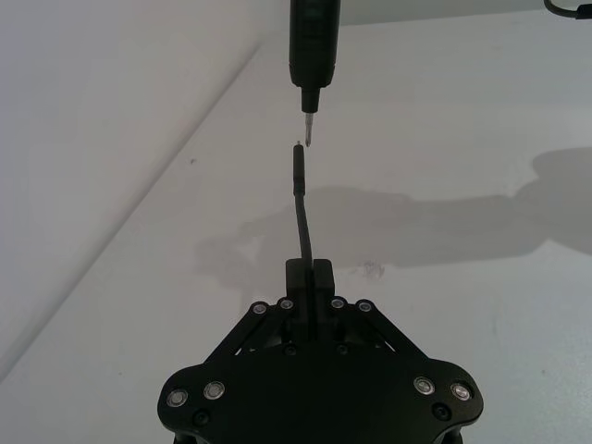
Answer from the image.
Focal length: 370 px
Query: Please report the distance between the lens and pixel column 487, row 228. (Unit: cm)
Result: Around 33.4 cm.
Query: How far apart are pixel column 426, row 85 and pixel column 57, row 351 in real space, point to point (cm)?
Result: Around 56.0 cm, point to point.
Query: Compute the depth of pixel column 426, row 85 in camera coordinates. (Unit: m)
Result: Maybe 0.533 m.
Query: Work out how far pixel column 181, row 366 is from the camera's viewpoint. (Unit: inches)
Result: The depth is 11.6 in.
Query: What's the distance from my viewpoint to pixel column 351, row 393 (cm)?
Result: Its depth is about 9.9 cm.
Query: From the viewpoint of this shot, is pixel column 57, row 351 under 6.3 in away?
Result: no
